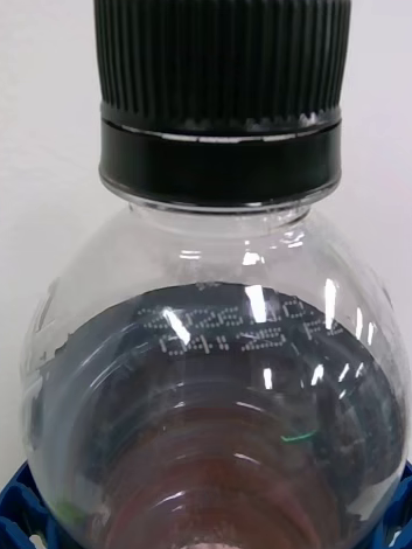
Does the camera see pixel (407, 92) at a greater distance than pixel (7, 35)? Answer: Yes.
Say the depth of pixel (67, 68). Use centimetres. Digits only. Answer: 19.2
Estimate depth: pixel (398, 272). Use centimetres. Digits only. Answer: 27.3
Determine the distance from pixel (7, 35) to pixel (407, 92). Use centimetres. Digits only. Answer: 19.5
What is the Euclidean distance between pixel (67, 68) and pixel (398, 272) in centimetres? Digits only. Answer: 21.0
